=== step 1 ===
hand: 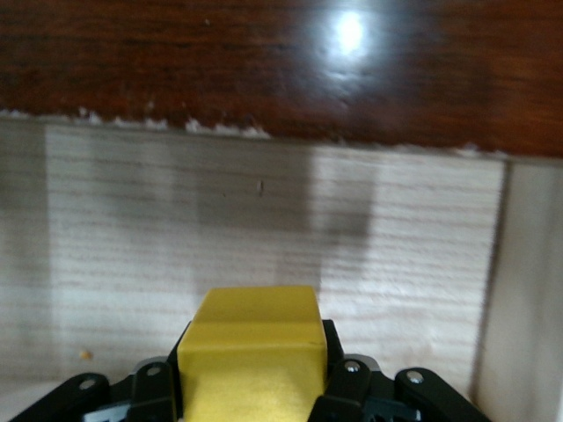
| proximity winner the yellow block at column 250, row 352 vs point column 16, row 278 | yellow block at column 250, row 352 |
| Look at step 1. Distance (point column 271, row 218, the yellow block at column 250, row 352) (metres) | 0.073 |
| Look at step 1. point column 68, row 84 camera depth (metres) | 0.154 |
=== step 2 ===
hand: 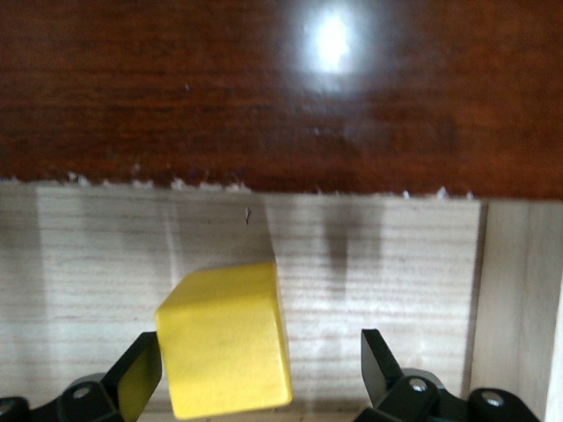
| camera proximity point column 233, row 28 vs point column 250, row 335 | point column 233, row 28 |
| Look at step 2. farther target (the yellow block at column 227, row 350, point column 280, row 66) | yellow block at column 227, row 350 |
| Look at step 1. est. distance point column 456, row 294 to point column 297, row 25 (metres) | 0.153 |
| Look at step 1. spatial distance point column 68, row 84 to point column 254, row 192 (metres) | 0.098 |
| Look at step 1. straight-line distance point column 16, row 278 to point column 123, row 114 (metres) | 0.104 |
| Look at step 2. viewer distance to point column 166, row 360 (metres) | 0.131 |
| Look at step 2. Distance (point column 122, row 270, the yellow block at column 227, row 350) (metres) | 0.081 |
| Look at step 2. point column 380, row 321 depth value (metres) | 0.181 |
